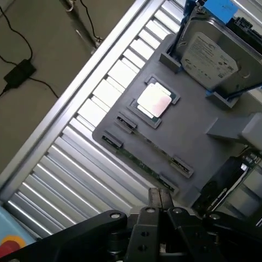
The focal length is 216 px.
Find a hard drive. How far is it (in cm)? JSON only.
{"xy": [221, 52], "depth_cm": 21.8}
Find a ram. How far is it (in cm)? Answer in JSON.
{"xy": [146, 157], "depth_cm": 34.1}
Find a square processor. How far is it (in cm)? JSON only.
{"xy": [155, 101], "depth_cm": 32.4}
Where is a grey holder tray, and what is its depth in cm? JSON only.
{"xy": [196, 136], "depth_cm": 33.8}
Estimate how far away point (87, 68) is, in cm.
34.6
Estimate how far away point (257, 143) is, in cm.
20.2
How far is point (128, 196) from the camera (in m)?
0.352
